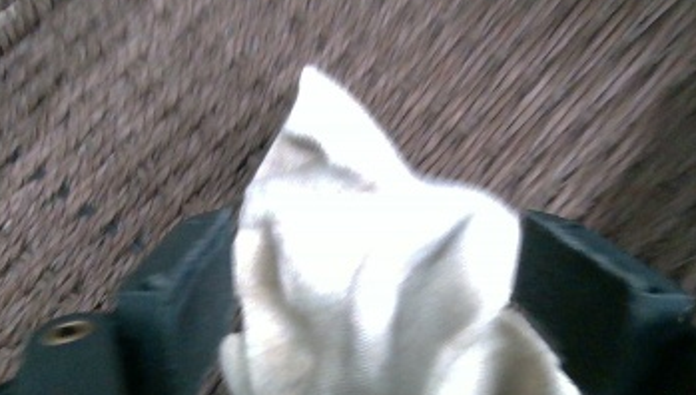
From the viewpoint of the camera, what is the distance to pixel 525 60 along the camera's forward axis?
6.30 inches

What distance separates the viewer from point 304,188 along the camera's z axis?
0.469ft

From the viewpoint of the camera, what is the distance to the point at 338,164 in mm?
143

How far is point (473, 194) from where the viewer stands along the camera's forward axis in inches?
5.91

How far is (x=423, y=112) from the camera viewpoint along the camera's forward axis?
0.157 meters

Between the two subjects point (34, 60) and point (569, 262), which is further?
point (34, 60)

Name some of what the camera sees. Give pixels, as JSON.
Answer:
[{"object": "crumpled white cloth", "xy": [363, 270]}]

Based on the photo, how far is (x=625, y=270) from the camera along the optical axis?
7.4 centimetres

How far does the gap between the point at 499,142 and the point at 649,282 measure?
92 millimetres

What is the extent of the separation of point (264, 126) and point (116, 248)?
2.66 inches

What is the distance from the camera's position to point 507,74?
6.27 inches

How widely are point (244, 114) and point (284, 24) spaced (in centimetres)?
3.7

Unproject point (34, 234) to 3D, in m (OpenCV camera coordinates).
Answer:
(-0.111, 0.013, 0.150)

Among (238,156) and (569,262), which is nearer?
(569,262)

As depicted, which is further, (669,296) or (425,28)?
(425,28)

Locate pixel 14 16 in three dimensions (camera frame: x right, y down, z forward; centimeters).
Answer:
(-12.4, -6.7, 15.9)

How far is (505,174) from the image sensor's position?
0.507ft

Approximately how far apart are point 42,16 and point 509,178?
181 mm
